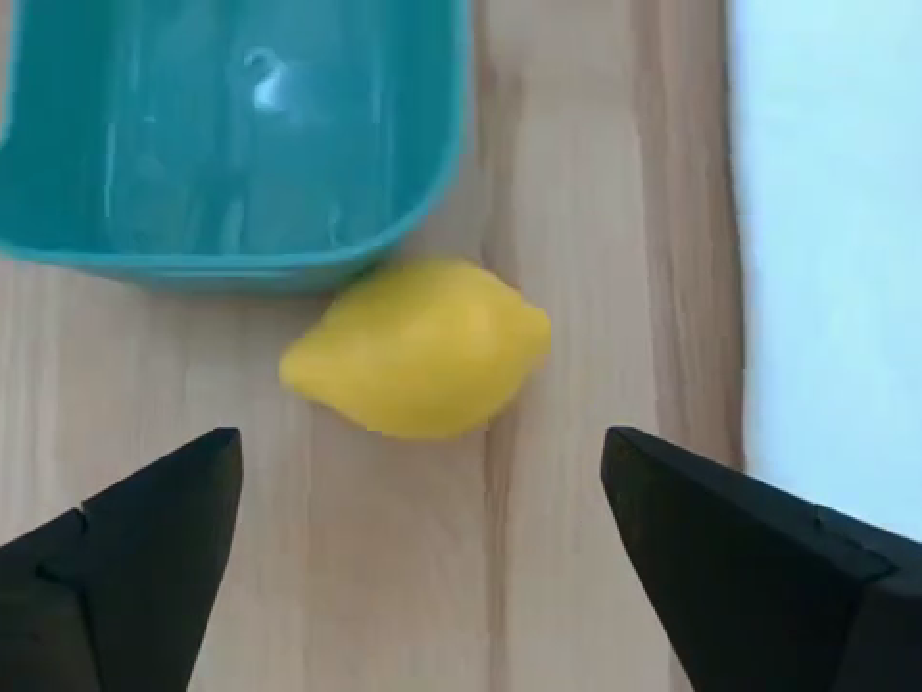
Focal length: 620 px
If someone slid the teal tupperware near 223,156 over to the lemon near 425,346, would it travel up or down in the frame? Answer: down
Can you say whether the teal tupperware near 223,156 must move left to come in line with the gripper, which is not moving? Answer: nope
Keeping the teal tupperware near 223,156 where it is, which way must the lemon near 425,346 be moved to reach it, right or left? Answer: left
Would a 50 mm advance of the gripper leave its fingertips short of the spot where they're even with the teal tupperware near 223,156? Answer: yep
